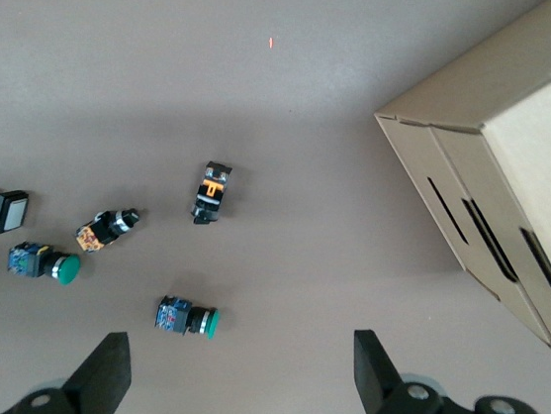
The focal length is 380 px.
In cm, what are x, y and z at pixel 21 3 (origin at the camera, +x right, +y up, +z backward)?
(-29.0, 23.2, -42.1)

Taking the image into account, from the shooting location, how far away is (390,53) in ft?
1.43

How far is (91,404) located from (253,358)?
455 mm

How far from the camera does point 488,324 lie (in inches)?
20.92

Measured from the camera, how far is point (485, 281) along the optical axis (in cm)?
44.1

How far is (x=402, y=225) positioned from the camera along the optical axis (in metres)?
0.49

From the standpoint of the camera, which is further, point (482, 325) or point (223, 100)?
point (482, 325)

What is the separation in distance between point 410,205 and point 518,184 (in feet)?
0.87

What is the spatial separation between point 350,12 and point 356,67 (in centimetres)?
6.0

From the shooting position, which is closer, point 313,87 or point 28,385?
point 313,87

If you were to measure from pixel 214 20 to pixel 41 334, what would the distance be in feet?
1.59

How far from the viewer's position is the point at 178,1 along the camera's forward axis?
42.1 centimetres

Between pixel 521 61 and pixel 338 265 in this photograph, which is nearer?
pixel 521 61

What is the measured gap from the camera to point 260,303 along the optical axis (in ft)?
1.72

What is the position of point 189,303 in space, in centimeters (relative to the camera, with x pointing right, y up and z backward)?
(-11.6, -12.9, -51.4)

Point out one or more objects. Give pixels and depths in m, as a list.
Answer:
- green push button (187, 318): 0.501 m

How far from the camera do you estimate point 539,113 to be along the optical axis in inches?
8.33

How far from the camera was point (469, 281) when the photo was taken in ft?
1.69
